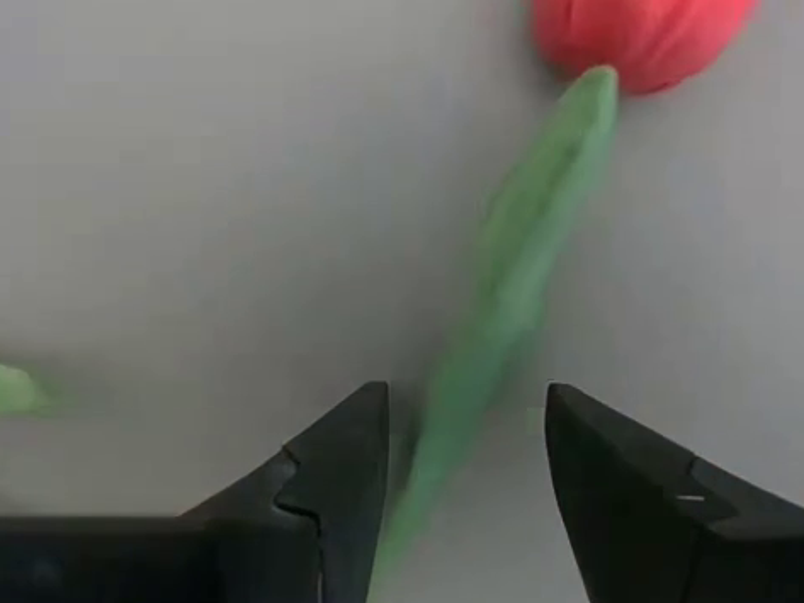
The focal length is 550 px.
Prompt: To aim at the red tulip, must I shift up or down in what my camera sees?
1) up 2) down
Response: 1) up

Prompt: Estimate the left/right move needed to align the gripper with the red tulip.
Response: Right by 20 mm.

